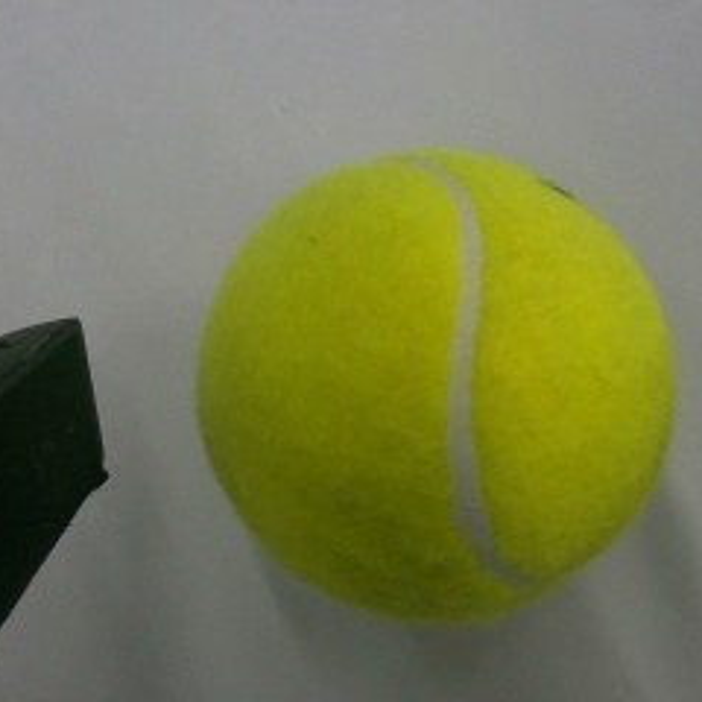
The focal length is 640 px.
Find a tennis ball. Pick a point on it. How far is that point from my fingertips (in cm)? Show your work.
Where the fingertips would meet: at (414, 387), depth ≈ 11.2 cm
Tennis ball: at (437, 384), depth ≈ 6.6 cm
Forward = object depth − fingertip depth = 6.6 − 11.2 = -4.6 cm
Right of the fingertips ≈ -0.1 cm
Down from the fingertips ≈ -0.3 cm
Distance = √(forward² + right² + down²) = √((-4.6)² + (-0.1)² + (-0.3)²) = 4.6 cm
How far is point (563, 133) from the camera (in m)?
0.138
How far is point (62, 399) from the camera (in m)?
0.083
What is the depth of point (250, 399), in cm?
7.5
